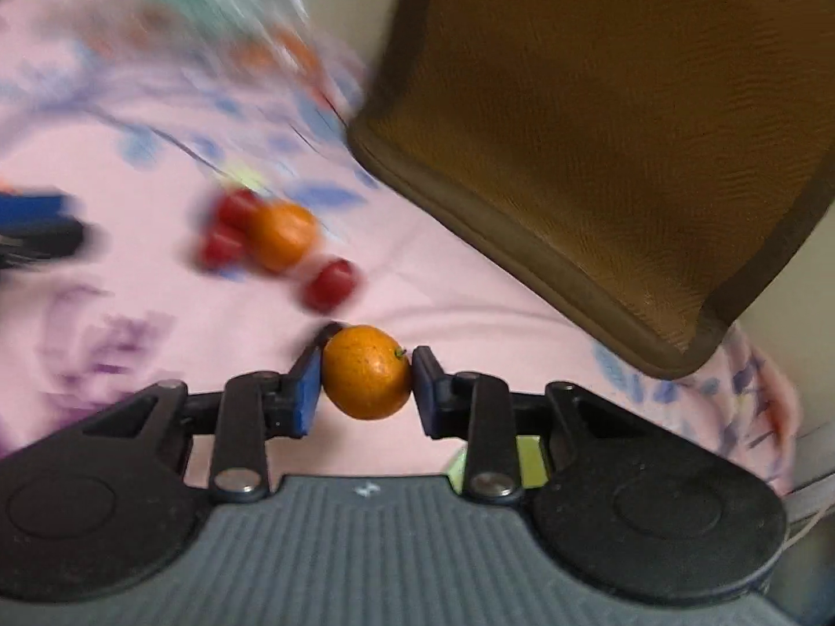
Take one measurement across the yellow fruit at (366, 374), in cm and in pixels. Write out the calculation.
Actual size ≈ 3.0 cm
Endpoints: (366, 326), (366, 420)
Size in the image = 420 - 326 = 94 px
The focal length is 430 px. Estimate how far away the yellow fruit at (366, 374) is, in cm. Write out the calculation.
Distance from the camera = focal length · actual size / size in the image = 430 · 3.0 / 94 = 13.7 cm
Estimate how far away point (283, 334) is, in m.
0.222
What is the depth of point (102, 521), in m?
0.042
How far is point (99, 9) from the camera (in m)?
0.383
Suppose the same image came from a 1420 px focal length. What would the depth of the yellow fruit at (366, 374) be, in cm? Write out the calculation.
Distance from the camera = focal length · actual size / size in the image = 1420 · 3.0 / 94 = 45.3 cm
